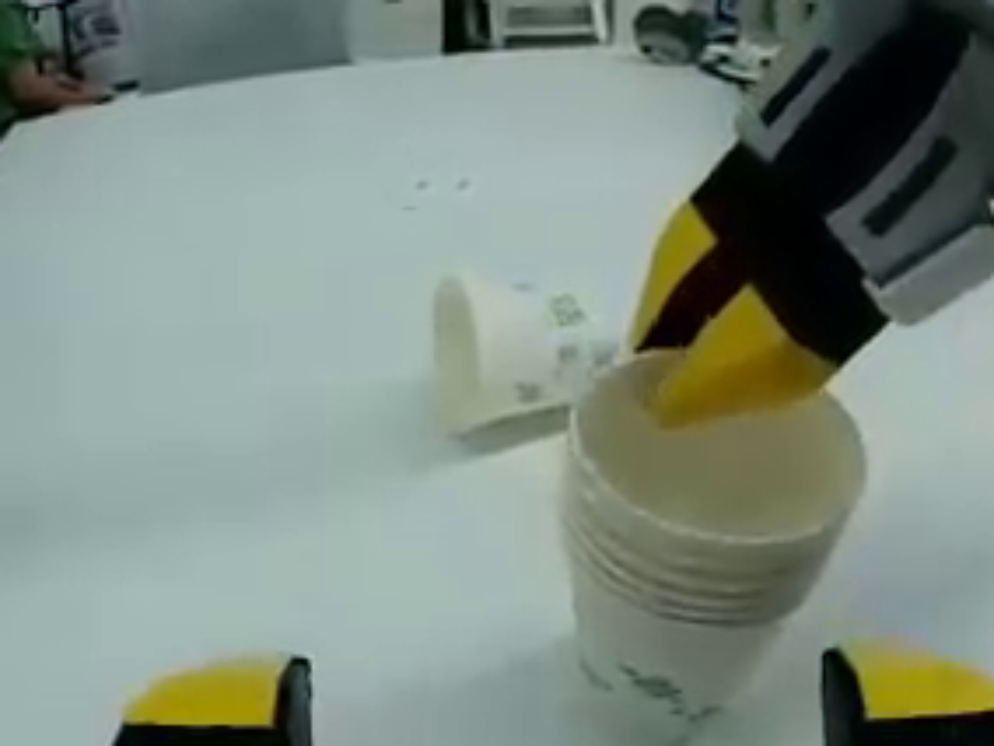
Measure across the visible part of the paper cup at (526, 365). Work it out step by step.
True size ≈ 5.6 cm
Edges: (526, 285), (526, 411)
Apparent size = 411 − 285 = 126 px
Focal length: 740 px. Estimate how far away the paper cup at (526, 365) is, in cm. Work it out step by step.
Distance from the camera = focal length × true size ÷ apparent size = 740 × 5.6 ÷ 126 = 32.9 cm
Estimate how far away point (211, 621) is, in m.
0.243
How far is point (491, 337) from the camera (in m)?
0.312
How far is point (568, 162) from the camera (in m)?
0.696
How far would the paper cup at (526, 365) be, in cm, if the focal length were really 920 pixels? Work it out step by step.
Distance from the camera = focal length × true size ÷ apparent size = 920 × 5.6 ÷ 126 = 40.9 cm
